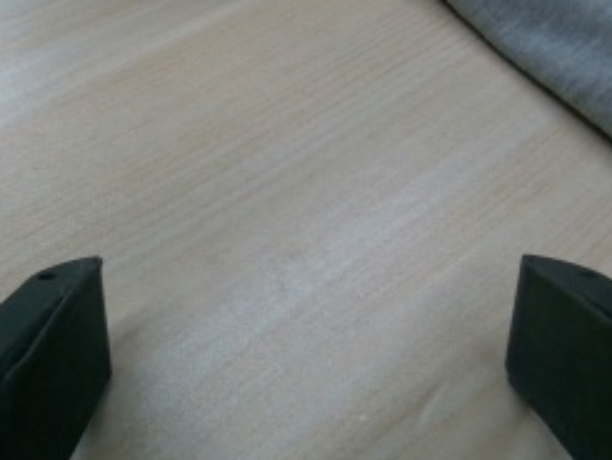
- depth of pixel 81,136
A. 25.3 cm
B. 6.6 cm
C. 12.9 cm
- C
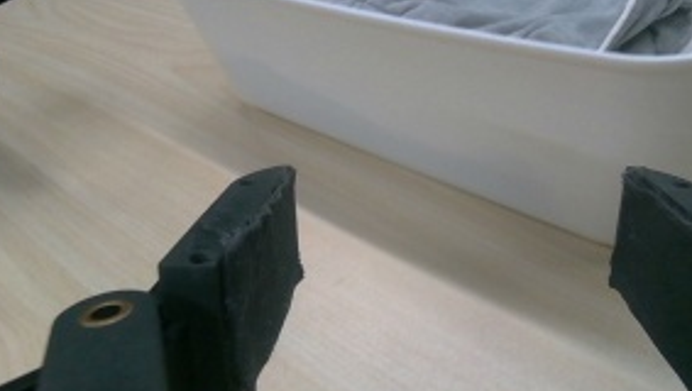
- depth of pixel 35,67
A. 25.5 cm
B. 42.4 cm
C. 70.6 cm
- B
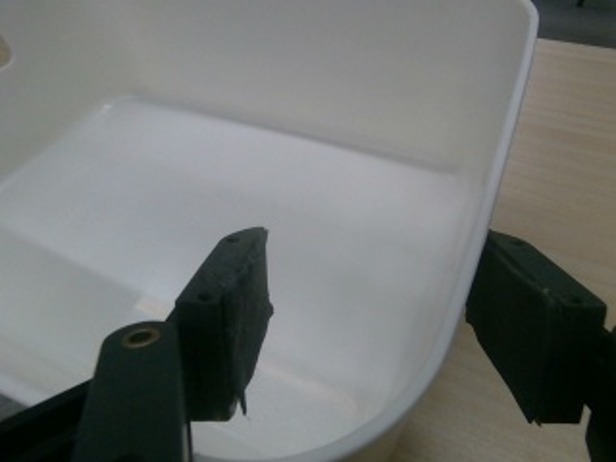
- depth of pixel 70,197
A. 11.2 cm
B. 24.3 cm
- B
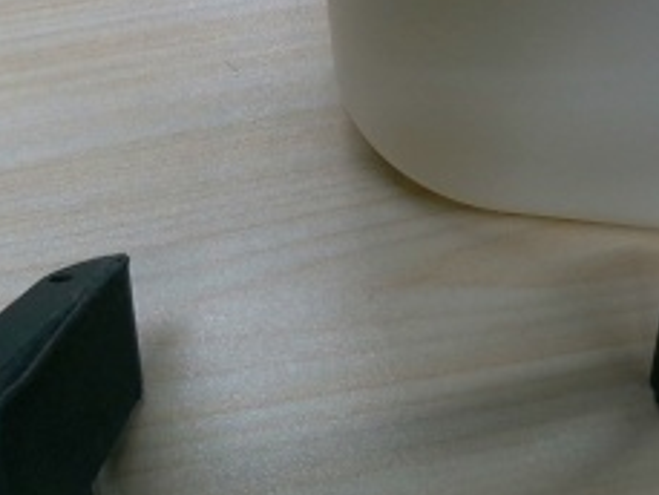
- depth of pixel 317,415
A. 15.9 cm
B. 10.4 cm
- B
